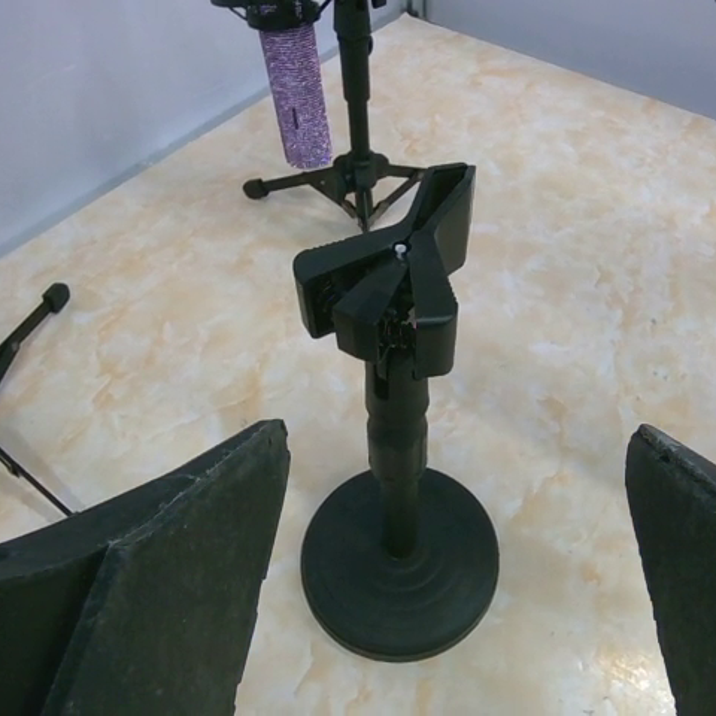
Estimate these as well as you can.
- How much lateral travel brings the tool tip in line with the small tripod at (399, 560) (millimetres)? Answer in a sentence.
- To line the gripper up with the small tripod at (399, 560), it needs to move 28 millimetres left.
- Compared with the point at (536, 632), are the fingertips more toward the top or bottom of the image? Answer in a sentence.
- The fingertips are closer to the top edge than the point at (536, 632).
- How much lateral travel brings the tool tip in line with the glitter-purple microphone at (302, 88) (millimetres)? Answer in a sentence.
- To line the gripper up with the glitter-purple microphone at (302, 88), it needs to move 110 millimetres left.
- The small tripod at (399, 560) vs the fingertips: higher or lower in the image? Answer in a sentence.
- The small tripod at (399, 560) is lower in the image.
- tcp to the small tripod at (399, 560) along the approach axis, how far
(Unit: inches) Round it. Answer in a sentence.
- Projected onto the approach axis, the distance from the fingertips to the small tripod at (399, 560) comes to 2 inches.
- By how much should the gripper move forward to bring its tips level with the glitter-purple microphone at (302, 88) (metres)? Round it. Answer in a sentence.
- The forward offset of the glitter-purple microphone at (302, 88) from the gripper's fingertips along the gripper's axis is 0.38 metres.
